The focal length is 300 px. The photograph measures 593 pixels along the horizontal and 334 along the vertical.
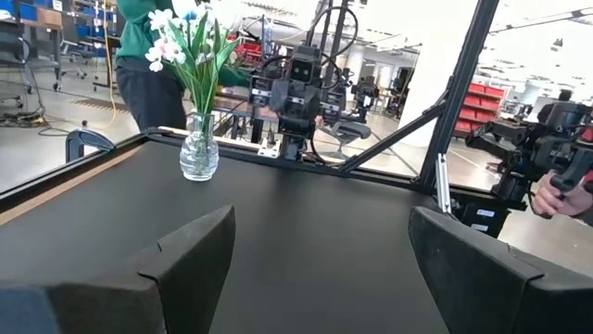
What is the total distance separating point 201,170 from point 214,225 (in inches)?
21.30

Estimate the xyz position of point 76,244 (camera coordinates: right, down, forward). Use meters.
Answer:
(-0.275, 0.092, 0.367)

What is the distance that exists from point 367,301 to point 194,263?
0.35 meters

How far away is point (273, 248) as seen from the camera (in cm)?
44.3

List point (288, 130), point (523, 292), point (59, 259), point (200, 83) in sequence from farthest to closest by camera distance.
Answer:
1. point (288, 130)
2. point (200, 83)
3. point (59, 259)
4. point (523, 292)

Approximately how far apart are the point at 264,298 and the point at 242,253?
85 mm

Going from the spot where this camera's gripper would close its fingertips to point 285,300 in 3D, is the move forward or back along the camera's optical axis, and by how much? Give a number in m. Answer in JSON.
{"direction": "forward", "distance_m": 0.240}

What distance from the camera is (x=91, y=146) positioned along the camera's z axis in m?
0.65

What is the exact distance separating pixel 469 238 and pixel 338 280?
1.140 ft

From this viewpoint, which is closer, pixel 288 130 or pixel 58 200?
pixel 58 200

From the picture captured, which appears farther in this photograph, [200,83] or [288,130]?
[288,130]

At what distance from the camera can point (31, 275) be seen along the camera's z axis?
313 mm

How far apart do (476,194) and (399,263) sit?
48.5cm

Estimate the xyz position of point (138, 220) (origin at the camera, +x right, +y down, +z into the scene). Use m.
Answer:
(-0.236, 0.075, 0.440)

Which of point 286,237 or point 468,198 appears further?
point 468,198

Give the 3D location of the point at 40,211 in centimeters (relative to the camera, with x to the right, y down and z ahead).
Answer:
(-36.2, 5.8, 41.6)

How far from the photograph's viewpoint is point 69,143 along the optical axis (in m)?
0.64

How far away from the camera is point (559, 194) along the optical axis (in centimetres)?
58.4

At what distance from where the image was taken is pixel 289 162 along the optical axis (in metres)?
0.78

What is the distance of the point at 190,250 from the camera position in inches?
2.78

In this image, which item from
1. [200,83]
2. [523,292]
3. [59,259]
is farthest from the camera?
[200,83]

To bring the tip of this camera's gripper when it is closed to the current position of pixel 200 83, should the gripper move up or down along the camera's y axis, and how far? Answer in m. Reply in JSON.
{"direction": "up", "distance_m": 0.171}

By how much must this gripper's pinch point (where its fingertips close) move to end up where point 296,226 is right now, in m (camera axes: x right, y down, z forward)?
(-0.013, 0.079, 0.405)

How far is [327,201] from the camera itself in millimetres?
636

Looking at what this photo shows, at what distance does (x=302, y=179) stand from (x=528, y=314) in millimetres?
670

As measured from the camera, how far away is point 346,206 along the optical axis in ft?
2.06

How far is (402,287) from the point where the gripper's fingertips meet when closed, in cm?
36.1
